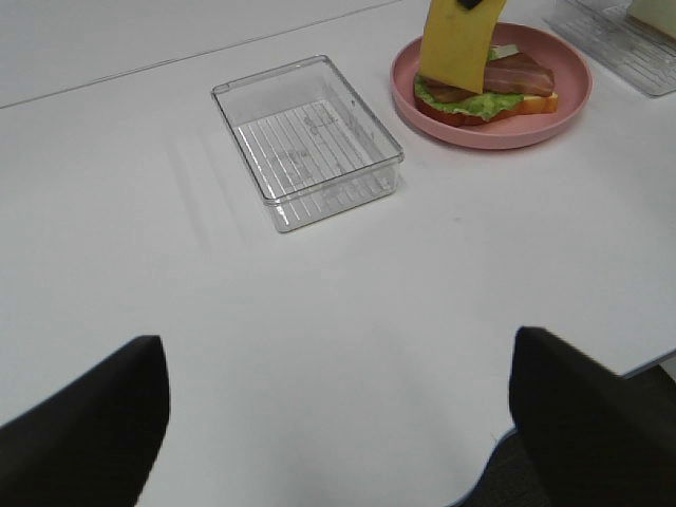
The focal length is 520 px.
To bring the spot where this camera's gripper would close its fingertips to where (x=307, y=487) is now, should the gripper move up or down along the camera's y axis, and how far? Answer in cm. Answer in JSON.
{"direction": "down", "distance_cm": 13.2}

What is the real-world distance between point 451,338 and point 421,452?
0.290ft

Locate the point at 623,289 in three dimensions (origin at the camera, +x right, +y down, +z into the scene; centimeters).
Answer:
(22.7, 4.7, 41.5)

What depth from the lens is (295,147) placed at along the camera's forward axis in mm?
555

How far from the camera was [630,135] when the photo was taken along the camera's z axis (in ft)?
1.75

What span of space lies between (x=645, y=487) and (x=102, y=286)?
1.473 feet

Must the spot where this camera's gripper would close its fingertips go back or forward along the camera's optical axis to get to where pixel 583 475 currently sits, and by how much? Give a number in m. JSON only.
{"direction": "back", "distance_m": 0.029}

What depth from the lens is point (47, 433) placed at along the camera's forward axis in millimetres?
78

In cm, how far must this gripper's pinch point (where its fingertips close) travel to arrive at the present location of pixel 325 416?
26.2

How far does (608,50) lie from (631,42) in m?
0.03

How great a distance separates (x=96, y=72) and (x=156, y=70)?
3.10 inches

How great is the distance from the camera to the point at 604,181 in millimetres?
494

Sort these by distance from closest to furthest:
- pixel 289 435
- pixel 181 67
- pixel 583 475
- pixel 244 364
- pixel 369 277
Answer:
pixel 583 475
pixel 289 435
pixel 244 364
pixel 369 277
pixel 181 67

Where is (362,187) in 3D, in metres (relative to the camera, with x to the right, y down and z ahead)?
(0.025, -0.039, 0.479)

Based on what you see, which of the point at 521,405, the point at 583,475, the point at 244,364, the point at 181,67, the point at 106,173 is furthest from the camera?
the point at 181,67

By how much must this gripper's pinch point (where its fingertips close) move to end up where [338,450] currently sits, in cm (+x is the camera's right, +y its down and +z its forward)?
(0.2, 11.5, 22.7)

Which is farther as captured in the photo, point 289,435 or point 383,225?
point 383,225

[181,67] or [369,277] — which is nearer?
[369,277]

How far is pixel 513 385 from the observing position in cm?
11.9

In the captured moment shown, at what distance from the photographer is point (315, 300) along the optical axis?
0.43 meters

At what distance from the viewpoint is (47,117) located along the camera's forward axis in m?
0.62

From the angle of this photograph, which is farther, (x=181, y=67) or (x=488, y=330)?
(x=181, y=67)

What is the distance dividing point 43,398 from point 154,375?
13.37 inches

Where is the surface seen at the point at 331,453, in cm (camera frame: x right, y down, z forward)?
(-0.3, 14.8, 34.7)

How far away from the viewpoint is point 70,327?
0.42m

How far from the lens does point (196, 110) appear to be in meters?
0.61

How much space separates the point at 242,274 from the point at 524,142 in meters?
0.30
